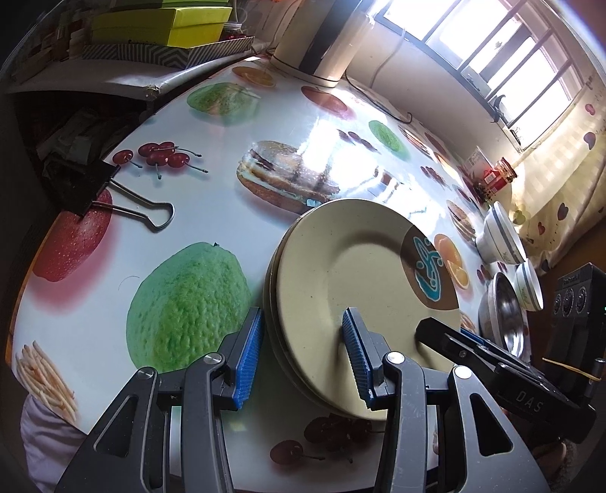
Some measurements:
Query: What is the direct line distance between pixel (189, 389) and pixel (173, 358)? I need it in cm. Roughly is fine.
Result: Measured point to point, pixel (189, 389) and pixel (173, 358) are 5 cm apart.
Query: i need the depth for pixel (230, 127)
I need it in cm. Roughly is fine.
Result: In this image, the depth of pixel (230, 127) is roughly 19 cm.
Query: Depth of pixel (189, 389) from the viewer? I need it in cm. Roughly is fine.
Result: The camera sees pixel (189, 389) at a depth of 6 cm.
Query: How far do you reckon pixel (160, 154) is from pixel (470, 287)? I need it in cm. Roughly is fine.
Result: The distance separating pixel (160, 154) and pixel (470, 287) is roughly 37 cm.
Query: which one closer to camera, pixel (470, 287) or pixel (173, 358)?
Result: From the camera's viewpoint, the closer of pixel (470, 287) and pixel (173, 358) is pixel (173, 358).
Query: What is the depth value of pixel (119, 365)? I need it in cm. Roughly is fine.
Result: The camera depth at pixel (119, 365) is 8 cm.
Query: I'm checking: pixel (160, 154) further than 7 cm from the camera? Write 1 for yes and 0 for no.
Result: 1
